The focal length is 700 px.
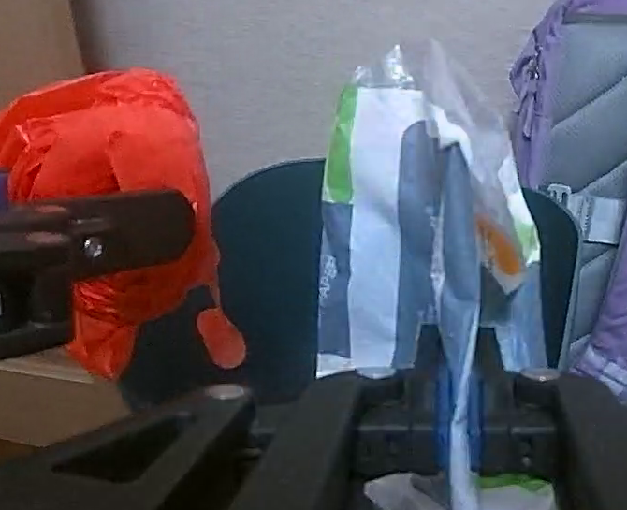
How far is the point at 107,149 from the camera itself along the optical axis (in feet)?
0.58

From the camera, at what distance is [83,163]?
0.578 ft

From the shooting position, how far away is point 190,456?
0.260ft

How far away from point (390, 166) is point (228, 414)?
0.08 m

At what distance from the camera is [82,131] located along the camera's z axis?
0.18 m

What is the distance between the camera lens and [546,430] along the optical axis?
0.307 ft

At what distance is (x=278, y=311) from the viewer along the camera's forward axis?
497 mm

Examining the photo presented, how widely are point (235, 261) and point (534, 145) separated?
0.864 ft

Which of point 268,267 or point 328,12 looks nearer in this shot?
point 268,267

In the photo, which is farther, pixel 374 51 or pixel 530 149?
pixel 374 51

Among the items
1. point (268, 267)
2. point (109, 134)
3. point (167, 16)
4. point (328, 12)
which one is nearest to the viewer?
point (109, 134)

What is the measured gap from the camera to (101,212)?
0.487ft

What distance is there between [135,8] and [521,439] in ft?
2.54

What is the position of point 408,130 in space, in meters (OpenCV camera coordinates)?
(0.020, -0.027, 0.148)

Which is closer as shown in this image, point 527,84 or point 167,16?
point 527,84

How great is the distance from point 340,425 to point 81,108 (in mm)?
154

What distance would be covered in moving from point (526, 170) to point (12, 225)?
500 millimetres

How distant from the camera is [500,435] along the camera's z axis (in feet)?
0.31

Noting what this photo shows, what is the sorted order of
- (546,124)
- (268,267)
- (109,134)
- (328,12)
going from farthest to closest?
(328,12), (546,124), (268,267), (109,134)

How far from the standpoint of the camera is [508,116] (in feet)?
2.19

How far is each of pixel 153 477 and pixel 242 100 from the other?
2.420 feet

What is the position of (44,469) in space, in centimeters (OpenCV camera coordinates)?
(-3.2, 2.5, 7.3)

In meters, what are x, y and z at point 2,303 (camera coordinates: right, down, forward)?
(-0.052, 0.009, 0.108)
